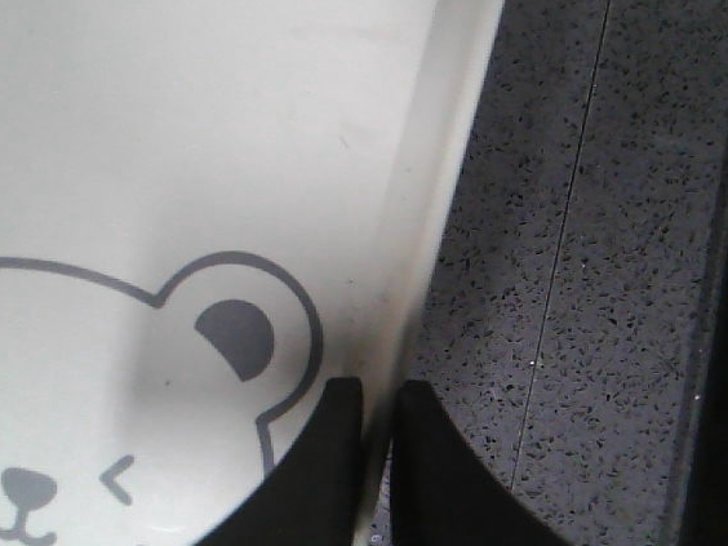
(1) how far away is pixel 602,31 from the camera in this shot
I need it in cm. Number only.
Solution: 25.8
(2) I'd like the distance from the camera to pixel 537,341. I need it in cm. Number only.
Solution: 24.4
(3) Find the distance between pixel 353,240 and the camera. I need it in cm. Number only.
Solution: 13.4
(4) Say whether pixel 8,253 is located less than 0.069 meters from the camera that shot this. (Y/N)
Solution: N
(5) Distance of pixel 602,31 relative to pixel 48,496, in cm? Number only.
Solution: 24.7
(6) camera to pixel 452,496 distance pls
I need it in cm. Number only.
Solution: 7.9
